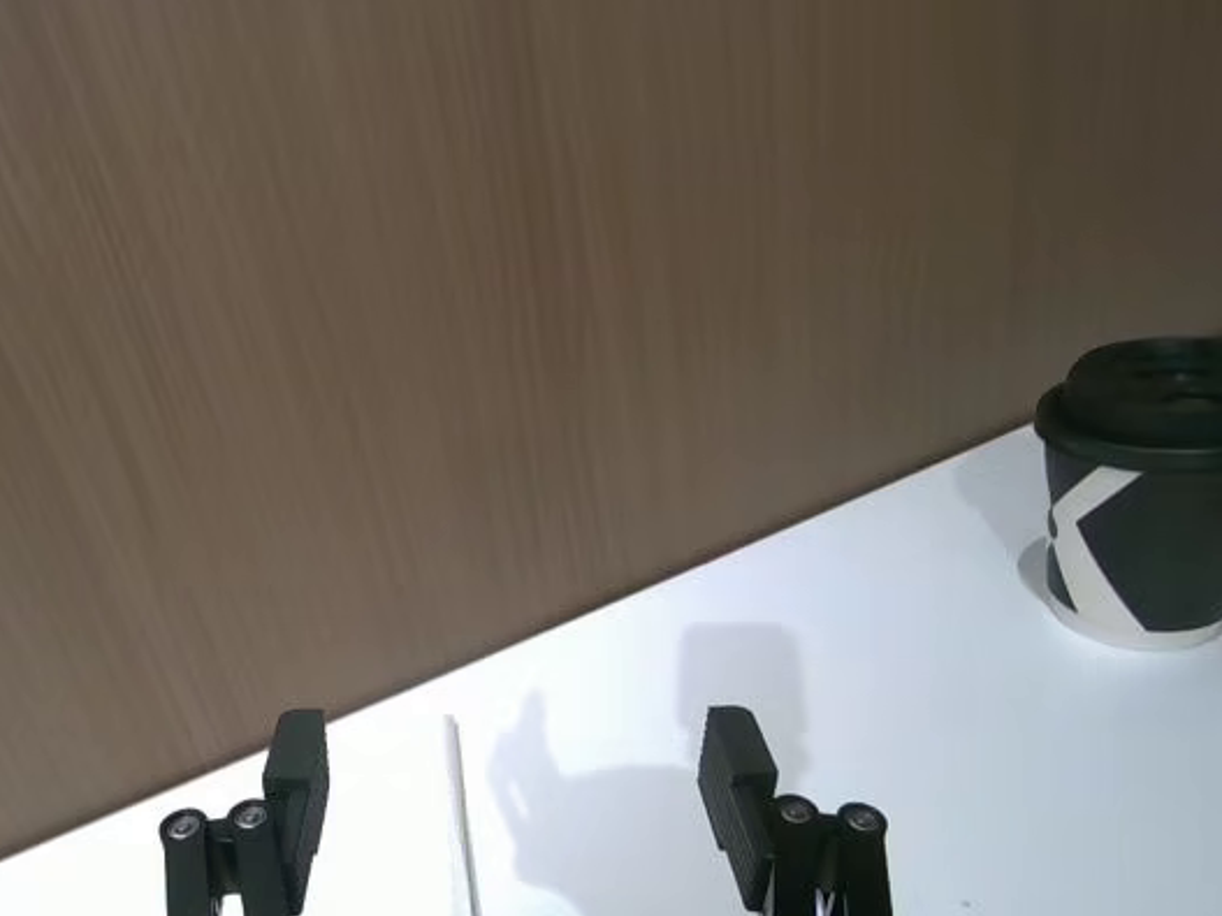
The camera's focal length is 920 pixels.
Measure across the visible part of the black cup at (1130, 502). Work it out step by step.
Physical size ≈ 12.4 cm
Endpoints: (1130, 342), (1130, 645)
Size in the image = 645 - 342 = 303 px
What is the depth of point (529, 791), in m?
0.37
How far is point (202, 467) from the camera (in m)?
0.37
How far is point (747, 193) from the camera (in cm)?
42.4
